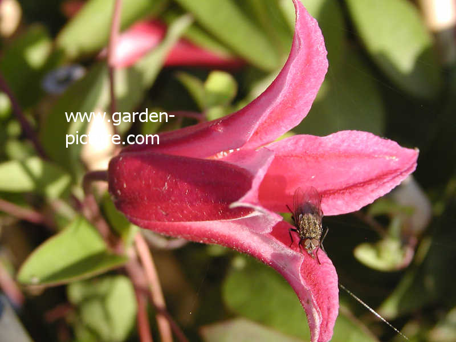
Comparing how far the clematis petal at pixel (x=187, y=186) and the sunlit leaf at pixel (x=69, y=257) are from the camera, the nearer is the clematis petal.
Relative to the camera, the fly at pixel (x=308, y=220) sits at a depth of 87 mm.
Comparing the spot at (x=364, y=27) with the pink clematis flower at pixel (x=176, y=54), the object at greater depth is the pink clematis flower at pixel (x=176, y=54).
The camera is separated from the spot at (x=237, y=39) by 137 mm.
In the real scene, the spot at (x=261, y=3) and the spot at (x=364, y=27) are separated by 18 mm, point to point.
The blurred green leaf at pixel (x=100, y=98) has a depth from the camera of 130 mm.
